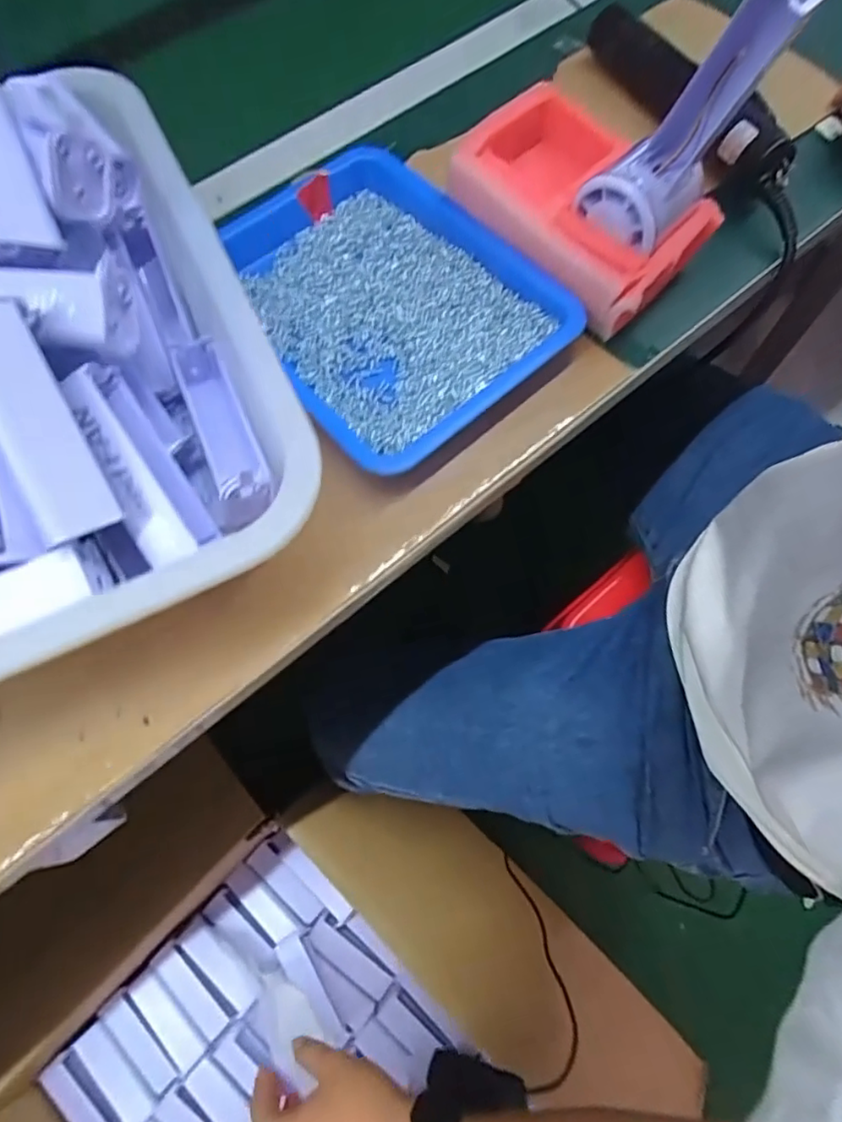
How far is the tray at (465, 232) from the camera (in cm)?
37.8
